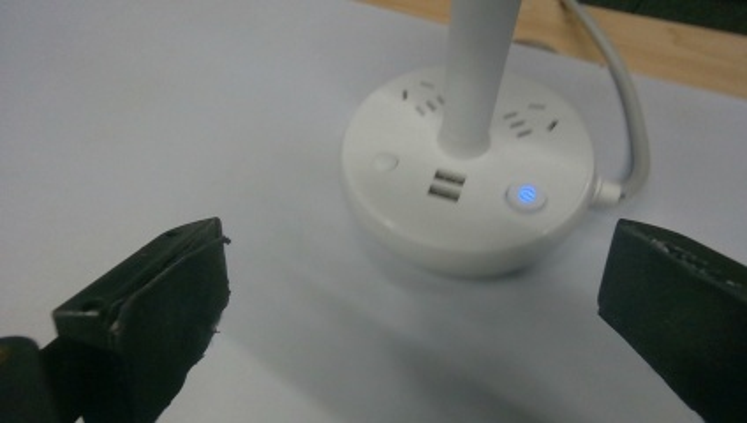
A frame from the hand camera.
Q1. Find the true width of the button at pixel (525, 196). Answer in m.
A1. about 0.016 m

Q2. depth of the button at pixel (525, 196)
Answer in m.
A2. about 0.160 m

